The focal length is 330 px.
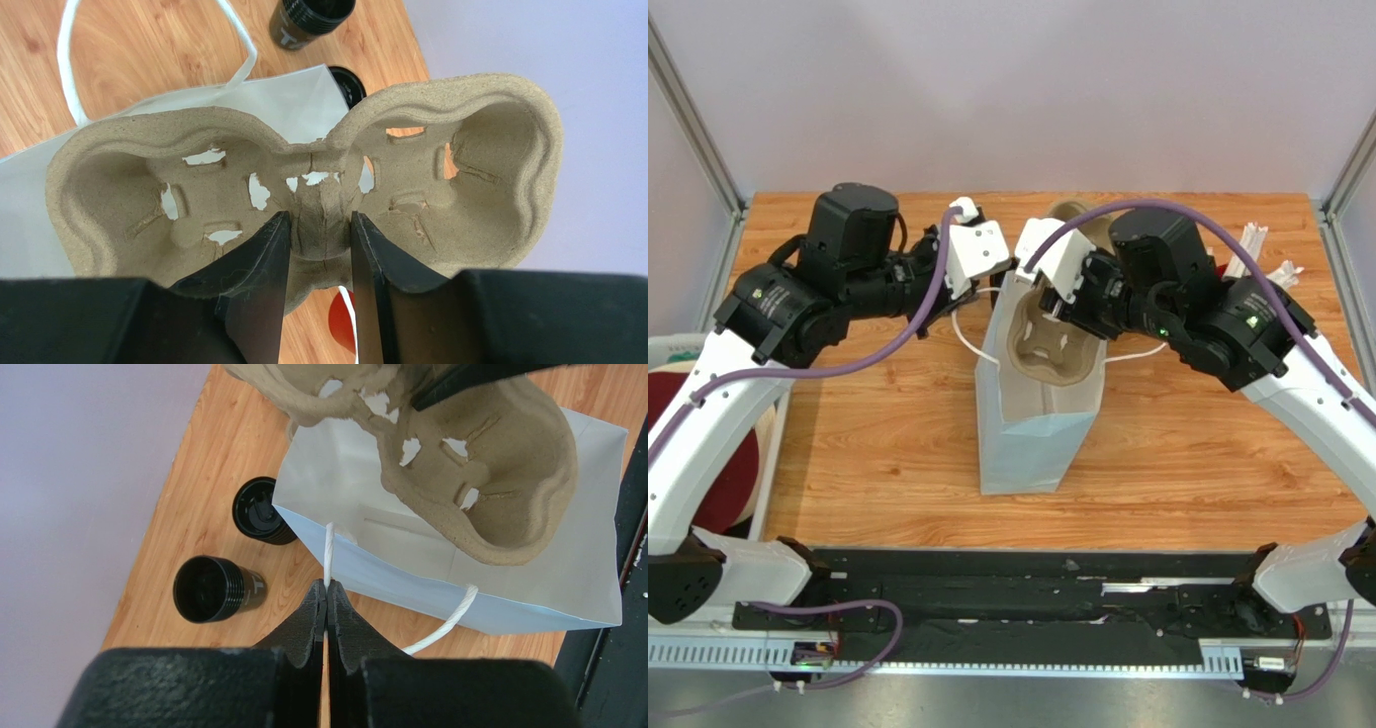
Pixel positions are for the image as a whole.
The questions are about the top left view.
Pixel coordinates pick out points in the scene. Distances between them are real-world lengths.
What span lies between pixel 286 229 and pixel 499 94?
0.318 ft

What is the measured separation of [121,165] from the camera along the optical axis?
0.459 ft

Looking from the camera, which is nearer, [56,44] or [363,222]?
[363,222]

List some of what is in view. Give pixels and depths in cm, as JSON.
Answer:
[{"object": "black cup", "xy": [310, 15], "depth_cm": 40.2}, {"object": "pulp carrier", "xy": [303, 169], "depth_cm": 13.3}]

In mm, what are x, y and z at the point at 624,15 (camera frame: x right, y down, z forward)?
(368, -204, 408)

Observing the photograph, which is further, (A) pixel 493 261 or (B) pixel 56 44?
(B) pixel 56 44

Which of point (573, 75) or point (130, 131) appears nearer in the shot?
point (130, 131)

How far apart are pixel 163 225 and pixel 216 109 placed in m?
0.08

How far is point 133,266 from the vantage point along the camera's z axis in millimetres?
149

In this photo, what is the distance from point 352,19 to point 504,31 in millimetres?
247

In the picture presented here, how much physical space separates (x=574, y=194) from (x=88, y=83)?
2.360 ft

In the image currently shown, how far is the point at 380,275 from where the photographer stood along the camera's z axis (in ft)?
0.25

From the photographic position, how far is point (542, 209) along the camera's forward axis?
150 mm

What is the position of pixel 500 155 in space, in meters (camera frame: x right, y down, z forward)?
(0.082, -0.012, 0.155)

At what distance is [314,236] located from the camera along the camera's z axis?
14.0 centimetres

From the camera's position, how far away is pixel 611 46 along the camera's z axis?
1.406 ft

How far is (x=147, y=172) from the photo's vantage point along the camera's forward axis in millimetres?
157

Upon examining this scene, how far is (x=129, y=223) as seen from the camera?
149 mm
